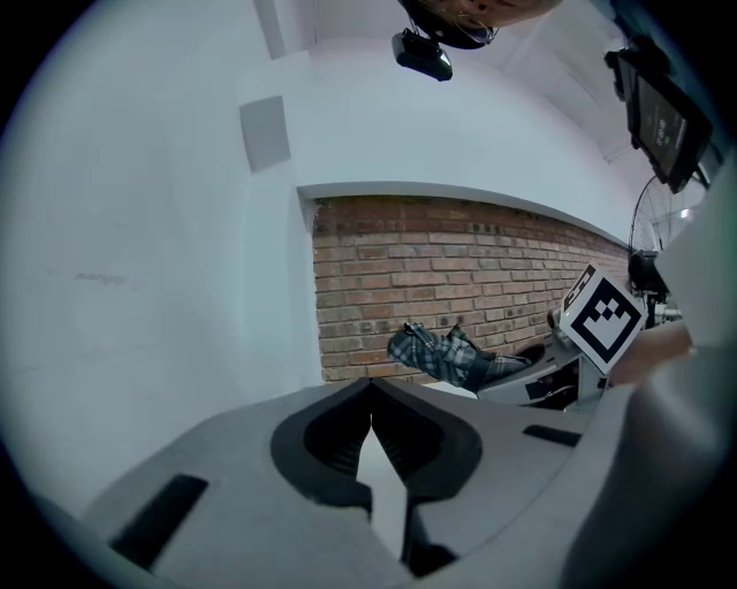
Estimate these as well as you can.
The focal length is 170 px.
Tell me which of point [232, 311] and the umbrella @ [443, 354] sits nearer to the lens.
umbrella @ [443, 354]
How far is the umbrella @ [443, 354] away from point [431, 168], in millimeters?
657
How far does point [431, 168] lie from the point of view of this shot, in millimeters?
552
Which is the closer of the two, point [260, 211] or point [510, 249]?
point [260, 211]
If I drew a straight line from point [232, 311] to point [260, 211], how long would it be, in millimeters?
313
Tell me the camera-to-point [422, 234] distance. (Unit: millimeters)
696
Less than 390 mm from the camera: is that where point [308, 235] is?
nope
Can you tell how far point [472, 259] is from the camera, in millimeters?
702
